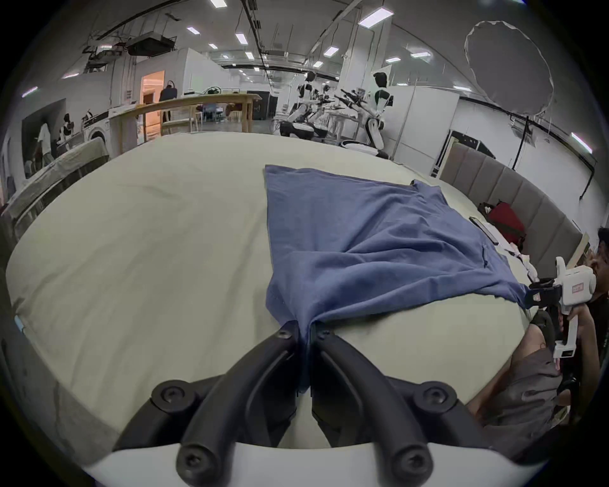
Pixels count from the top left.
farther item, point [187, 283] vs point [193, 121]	point [193, 121]
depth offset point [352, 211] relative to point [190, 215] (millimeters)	58
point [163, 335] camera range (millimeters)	99
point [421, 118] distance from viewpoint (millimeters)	2155
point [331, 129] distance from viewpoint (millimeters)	4010
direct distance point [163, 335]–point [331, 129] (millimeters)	5015
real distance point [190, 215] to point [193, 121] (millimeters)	3037
